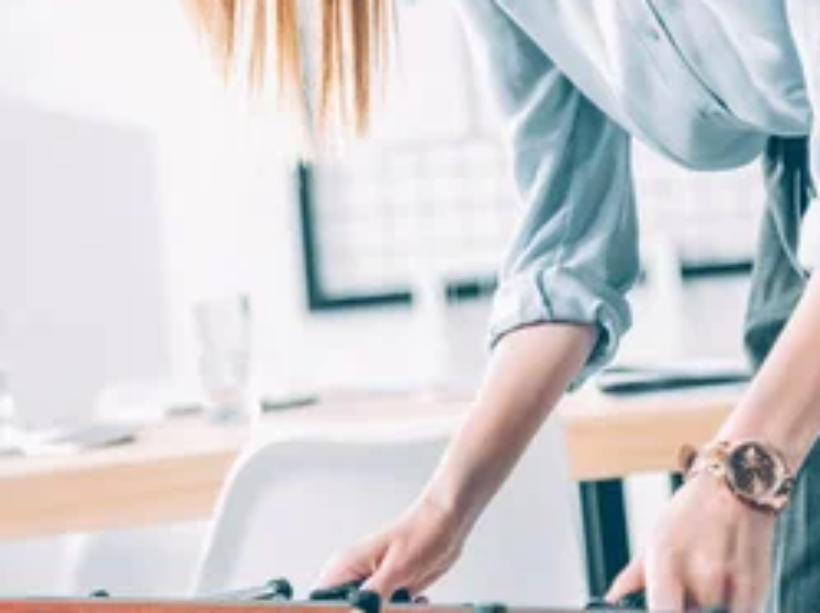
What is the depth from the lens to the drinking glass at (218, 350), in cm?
339.8
